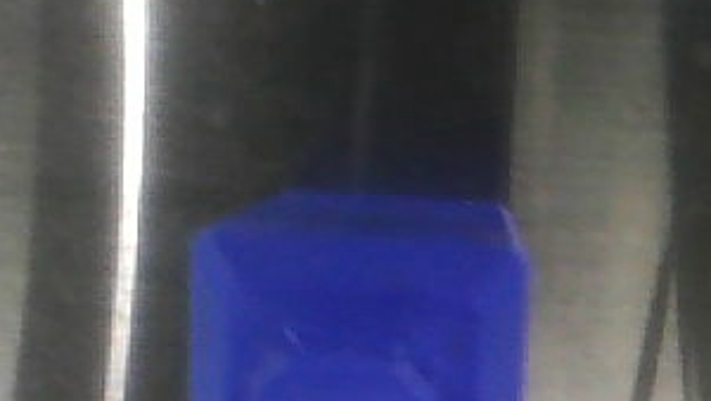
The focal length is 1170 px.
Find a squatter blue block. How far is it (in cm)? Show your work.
Pixel: (354, 319)
Endpoints: (189, 374), (521, 388)
Size in the image = √((521 - 189)² + (388 - 374)²) = 332 px
True size ≈ 4.6 cm
Depth = focal length · true size / size in the image = 1170 · 4.6 / 332 = 16.2 cm
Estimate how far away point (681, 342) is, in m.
0.224
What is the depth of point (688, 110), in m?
0.218
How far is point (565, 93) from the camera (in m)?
0.219
